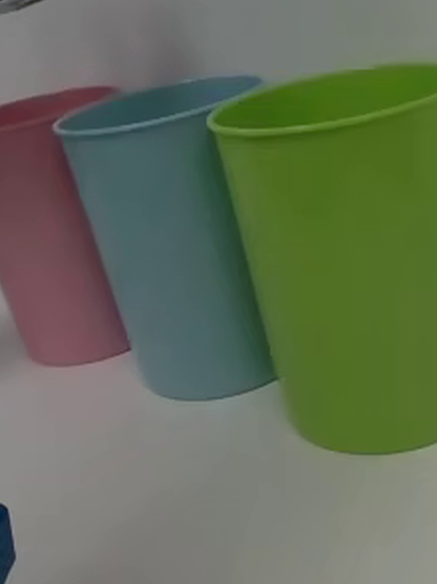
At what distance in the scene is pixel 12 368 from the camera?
2.497ft

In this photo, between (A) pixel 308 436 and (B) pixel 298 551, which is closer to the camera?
(B) pixel 298 551

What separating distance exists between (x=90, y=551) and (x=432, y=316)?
0.840ft

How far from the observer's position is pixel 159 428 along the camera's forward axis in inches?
23.80

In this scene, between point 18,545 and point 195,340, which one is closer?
point 18,545

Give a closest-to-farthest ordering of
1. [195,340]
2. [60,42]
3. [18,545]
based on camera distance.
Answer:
[18,545] < [195,340] < [60,42]

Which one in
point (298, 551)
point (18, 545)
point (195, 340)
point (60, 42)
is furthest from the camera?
point (60, 42)

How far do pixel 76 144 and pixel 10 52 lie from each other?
14.70 inches

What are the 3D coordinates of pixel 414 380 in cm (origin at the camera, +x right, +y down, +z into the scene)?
(12.4, 5.6, 48.8)

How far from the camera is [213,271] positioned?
572mm

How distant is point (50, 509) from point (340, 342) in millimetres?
229

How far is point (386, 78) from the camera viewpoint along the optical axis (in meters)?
0.543

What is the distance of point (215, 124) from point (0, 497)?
30.1cm

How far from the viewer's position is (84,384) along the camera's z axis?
2.283 ft

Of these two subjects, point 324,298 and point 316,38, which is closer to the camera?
point 324,298

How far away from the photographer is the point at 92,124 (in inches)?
24.68

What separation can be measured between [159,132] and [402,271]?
0.184 m

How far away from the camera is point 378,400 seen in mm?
494

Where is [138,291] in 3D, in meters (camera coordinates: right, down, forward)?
(-0.059, -0.001, 0.594)

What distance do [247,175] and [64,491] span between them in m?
0.259

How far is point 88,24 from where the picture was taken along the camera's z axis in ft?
2.489

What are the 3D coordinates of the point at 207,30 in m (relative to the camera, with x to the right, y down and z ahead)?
(-0.008, -0.222, 0.668)

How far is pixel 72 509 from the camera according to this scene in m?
0.534
